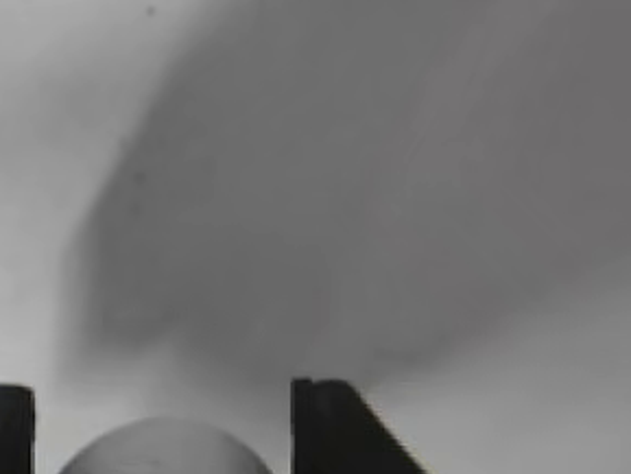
distance camera to the point at (x=247, y=261): 124mm.
nearest pick (the point at (x=387, y=285), the point at (x=350, y=453)): The point at (x=350, y=453).
the point at (x=271, y=298) compared to the point at (x=5, y=409), nearer: The point at (x=5, y=409).
